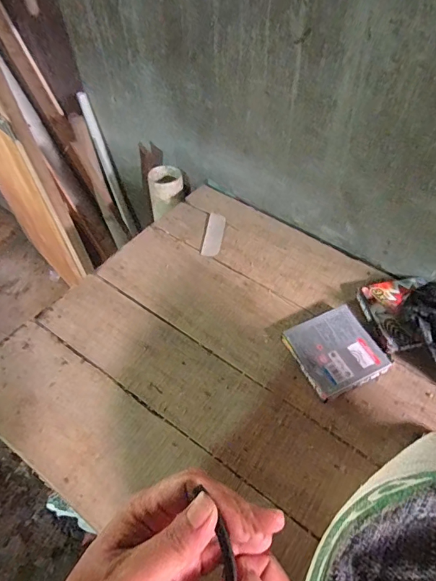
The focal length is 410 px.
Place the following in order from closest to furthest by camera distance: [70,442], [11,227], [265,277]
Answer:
[70,442] → [265,277] → [11,227]

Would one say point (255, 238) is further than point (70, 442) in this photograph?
Yes

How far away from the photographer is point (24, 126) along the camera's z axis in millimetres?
945

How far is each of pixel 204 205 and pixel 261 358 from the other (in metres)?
0.419

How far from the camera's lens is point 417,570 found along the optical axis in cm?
34.3

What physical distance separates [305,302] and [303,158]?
284 millimetres

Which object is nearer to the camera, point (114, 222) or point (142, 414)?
point (142, 414)

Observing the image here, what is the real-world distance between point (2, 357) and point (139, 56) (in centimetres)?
68.7

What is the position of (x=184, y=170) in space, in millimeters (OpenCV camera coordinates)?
(-87, -309, 1046)

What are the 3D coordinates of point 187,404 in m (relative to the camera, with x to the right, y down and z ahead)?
(-0.050, 0.189, 0.676)

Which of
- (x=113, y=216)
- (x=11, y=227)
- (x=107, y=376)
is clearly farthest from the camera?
(x=11, y=227)

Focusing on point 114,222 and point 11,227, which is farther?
point 11,227

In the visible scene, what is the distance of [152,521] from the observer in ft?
0.792

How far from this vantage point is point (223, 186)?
1.005 metres

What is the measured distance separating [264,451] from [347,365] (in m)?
0.202

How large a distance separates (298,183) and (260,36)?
0.280 metres

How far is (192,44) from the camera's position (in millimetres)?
791

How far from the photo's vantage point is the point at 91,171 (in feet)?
4.048

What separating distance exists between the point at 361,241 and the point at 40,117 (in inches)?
41.96

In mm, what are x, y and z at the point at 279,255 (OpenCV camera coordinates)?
(133, -76, 882)

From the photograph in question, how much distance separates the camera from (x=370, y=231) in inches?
32.30

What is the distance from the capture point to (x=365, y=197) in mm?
775

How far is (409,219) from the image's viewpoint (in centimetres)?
74.8
